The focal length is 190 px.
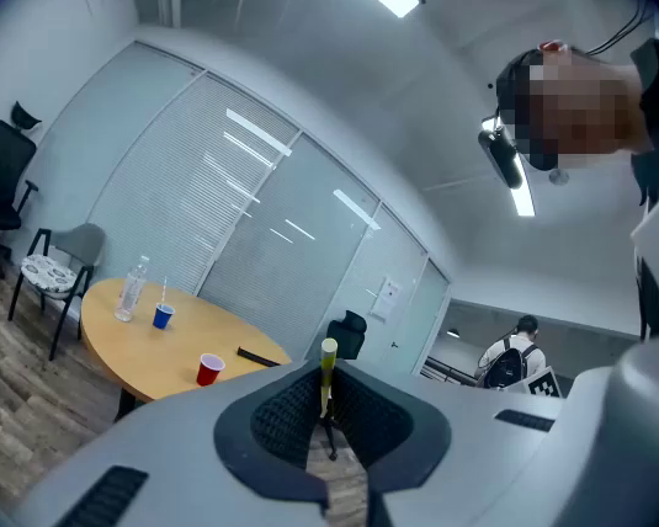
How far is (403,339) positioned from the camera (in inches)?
91.51

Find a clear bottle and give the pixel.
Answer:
(131, 289)

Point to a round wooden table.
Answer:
(152, 350)

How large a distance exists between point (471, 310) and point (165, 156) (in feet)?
24.824

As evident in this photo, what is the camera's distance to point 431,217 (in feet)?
8.133

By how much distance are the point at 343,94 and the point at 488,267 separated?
3.305 metres

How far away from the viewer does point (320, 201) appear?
1655mm

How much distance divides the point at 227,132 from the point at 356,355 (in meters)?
2.368

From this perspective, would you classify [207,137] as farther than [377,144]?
No

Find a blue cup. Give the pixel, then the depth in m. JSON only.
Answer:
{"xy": [163, 315], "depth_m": 0.521}

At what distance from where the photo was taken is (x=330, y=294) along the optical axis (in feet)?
5.740

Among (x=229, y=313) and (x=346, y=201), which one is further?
(x=346, y=201)

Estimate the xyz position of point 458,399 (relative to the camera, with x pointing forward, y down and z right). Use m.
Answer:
(0.061, 0.059, 0.057)

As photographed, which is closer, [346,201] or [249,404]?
[249,404]

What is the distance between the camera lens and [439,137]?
1.970 m

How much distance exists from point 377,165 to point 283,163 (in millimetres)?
1103

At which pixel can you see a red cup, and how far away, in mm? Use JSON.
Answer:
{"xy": [210, 368], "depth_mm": 412}

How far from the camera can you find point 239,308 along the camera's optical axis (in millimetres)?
1367

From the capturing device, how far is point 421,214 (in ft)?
7.777

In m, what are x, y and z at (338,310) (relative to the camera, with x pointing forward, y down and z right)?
(1.800, 0.469, 0.086)

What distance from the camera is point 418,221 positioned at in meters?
2.332
